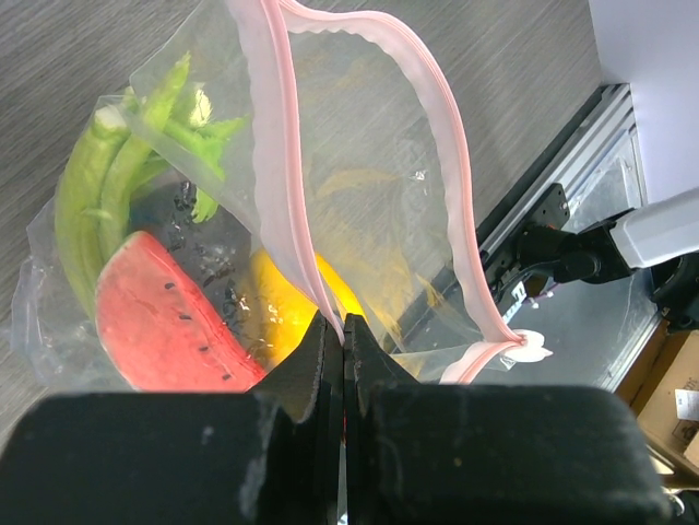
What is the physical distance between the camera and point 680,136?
25.72 inches

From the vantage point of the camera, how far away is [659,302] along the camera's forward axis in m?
0.873

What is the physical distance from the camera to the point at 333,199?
0.415 meters

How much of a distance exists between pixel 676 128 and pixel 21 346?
0.855 metres

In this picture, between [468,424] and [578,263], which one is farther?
[578,263]

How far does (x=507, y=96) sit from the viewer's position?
1.663ft

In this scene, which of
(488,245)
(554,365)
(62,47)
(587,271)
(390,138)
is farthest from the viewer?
(554,365)

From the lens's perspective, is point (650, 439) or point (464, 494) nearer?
point (464, 494)

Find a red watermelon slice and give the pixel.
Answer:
[163,323]

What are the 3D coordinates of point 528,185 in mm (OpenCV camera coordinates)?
(239, -107, 576)

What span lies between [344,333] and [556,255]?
48.8 cm

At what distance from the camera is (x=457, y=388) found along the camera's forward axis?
0.116 ft

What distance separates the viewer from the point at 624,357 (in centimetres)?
89.8

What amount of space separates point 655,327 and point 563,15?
29.60 inches

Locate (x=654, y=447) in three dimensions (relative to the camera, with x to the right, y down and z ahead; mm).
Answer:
(843, 506, 1175)

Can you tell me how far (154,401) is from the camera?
1.32 inches

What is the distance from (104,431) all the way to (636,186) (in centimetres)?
88.7

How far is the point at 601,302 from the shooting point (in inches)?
30.48

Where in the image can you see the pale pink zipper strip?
(285, 174)
